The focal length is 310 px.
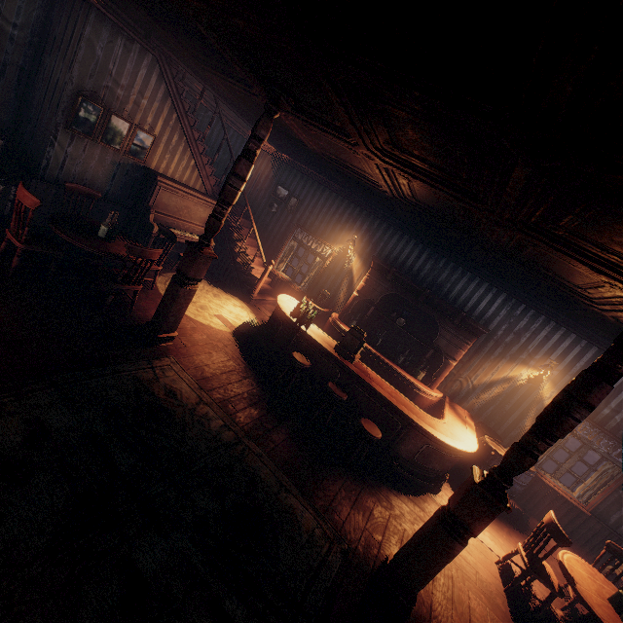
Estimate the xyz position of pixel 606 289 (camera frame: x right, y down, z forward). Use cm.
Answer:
(337, -25, 355)

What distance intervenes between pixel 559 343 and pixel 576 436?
6.53ft

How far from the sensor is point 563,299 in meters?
5.29

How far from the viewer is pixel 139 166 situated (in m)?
6.77

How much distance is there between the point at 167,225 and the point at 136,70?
2.89m

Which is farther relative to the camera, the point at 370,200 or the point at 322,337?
the point at 370,200

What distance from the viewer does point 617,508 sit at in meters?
6.39

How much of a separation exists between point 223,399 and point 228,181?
3.06 meters

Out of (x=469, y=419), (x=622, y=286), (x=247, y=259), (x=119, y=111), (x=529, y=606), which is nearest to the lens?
(x=622, y=286)

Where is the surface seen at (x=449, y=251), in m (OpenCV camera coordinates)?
(3.35, -1.45, 7.57)

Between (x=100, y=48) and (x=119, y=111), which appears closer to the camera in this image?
(x=100, y=48)

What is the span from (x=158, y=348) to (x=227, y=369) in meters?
1.13

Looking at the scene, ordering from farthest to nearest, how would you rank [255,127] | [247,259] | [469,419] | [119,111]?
[247,259]
[469,419]
[119,111]
[255,127]

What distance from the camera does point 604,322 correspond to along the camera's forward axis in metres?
5.05

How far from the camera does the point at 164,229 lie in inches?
237

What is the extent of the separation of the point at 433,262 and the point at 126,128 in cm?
730

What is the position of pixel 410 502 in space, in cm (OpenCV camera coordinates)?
(156, 302, 492)

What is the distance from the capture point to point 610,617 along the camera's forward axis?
379 centimetres

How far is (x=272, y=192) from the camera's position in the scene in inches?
382

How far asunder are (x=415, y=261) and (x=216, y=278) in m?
5.43

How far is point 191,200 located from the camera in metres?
7.57

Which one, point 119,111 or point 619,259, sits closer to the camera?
point 619,259

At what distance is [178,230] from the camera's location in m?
7.53
